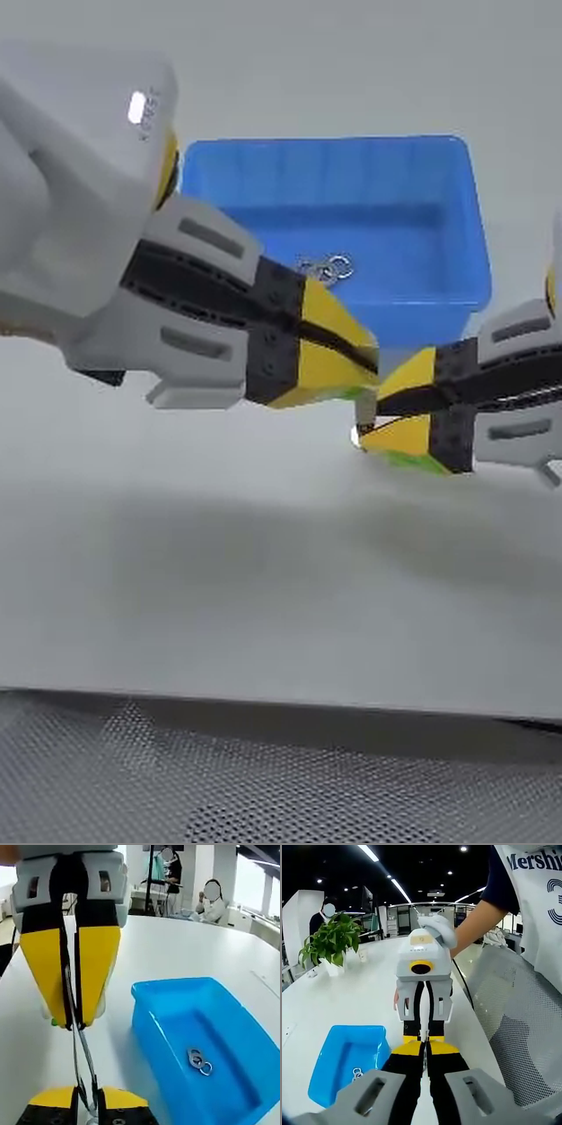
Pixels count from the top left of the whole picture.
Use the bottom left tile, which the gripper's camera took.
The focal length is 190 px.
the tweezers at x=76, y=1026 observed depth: 8.0 cm.
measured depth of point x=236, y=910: 291.6 cm.
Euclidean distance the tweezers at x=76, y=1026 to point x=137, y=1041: 13.0 cm.
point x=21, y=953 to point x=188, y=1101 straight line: 40.0 cm.
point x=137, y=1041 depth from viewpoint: 20.0 cm.
